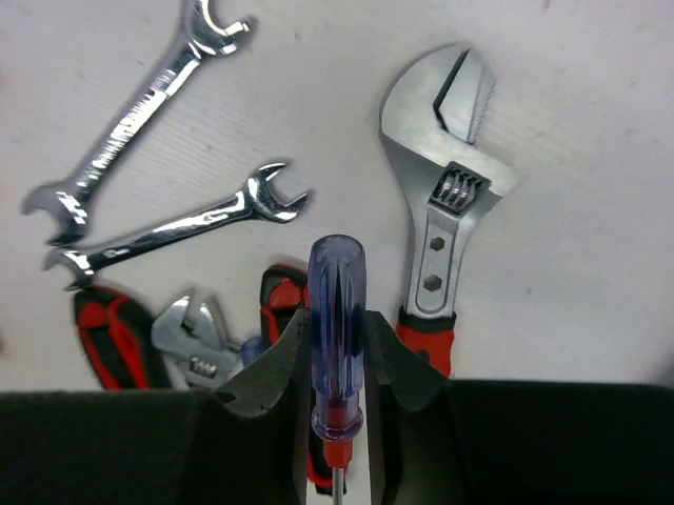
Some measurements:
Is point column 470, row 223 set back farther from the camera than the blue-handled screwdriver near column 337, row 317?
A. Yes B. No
A. Yes
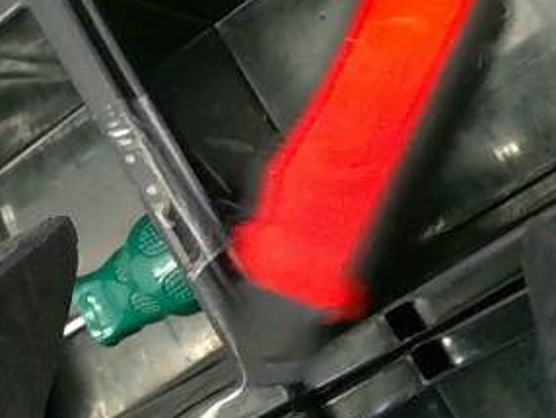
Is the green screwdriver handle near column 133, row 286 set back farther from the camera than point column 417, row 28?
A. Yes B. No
A. Yes
